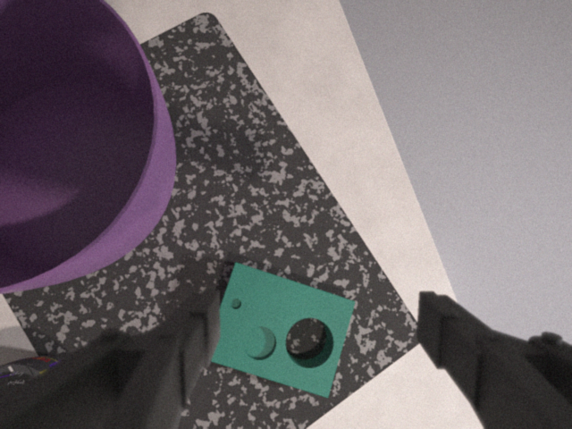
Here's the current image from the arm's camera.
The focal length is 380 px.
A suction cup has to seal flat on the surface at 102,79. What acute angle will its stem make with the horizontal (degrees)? 15 deg
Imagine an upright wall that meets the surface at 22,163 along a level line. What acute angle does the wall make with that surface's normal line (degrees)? 0 deg
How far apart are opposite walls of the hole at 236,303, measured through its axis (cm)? 1 centimetre
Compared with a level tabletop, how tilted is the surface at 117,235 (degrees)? 89 deg
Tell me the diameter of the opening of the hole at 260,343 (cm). 3 centimetres
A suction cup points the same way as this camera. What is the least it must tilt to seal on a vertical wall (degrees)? 80 deg
